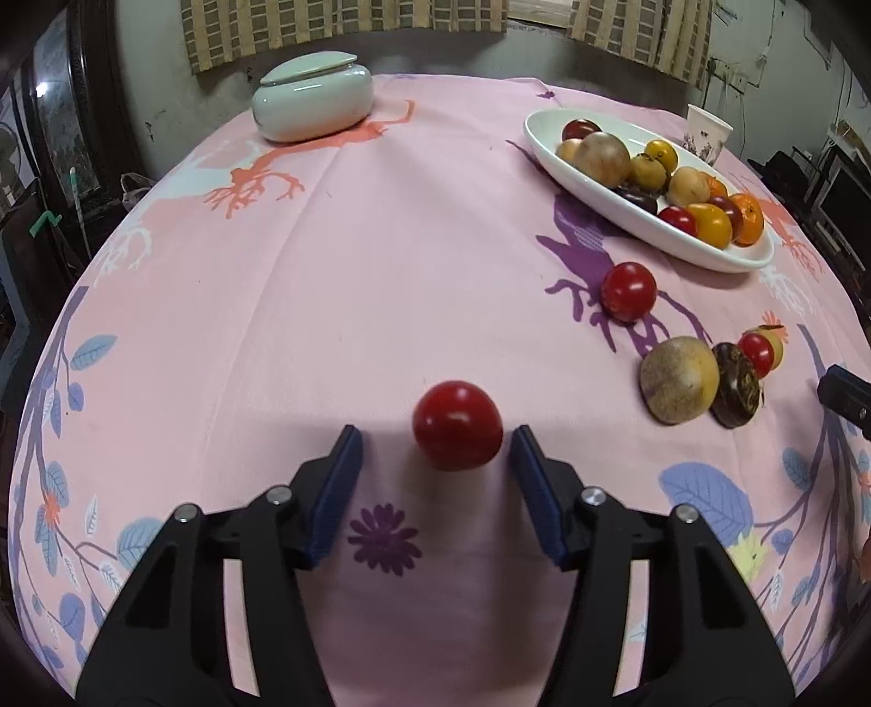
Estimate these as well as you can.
Input: Using pixel coordinates with the origin at the top-left corner, does the tan round fruit at [678, 379] have a larger x value than the red cherry tomato at [456, 431]?
Output: yes
Input: To approach the red cherry tomato at [456, 431] from the side away from the pale green lidded jar, do I come in from the right or left, in the camera view?
Output: right
Input: After mirroring the image horizontally, which of the two has the smaller x coordinate, the tan round fruit at [678, 379] or the pale green lidded jar?
Output: the tan round fruit
Input: Would the white oval plate at [599, 188] be cut away before the middle if you cropped the photo bit by bit from its right side?
Output: yes
